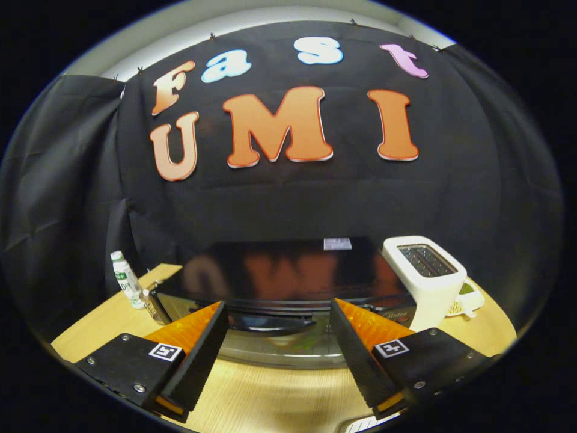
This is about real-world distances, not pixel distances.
Query: Kindly provide the distance between the point at (134, 119) and the point at (211, 231).
Result: Looks like 74.1 centimeters.
Query: Any idea how far the point at (252, 104) is from the point at (277, 127)?
Result: That's roughly 13.6 centimeters.
Query: What's the distance from my viewpoint to the point at (268, 88)?
Result: Estimated at 52.0 centimeters.
Query: Now find how far the point at (347, 219) is from the point at (268, 88).
Result: I'd say 55.5 centimeters.
Query: Tell me the distance from the viewpoint to the point at (219, 275).
Result: 23.9 centimeters.
Query: Which is the closer of the two, the point at (211, 231) or the point at (277, 127)?
Result: The point at (277, 127) is the nearer one.
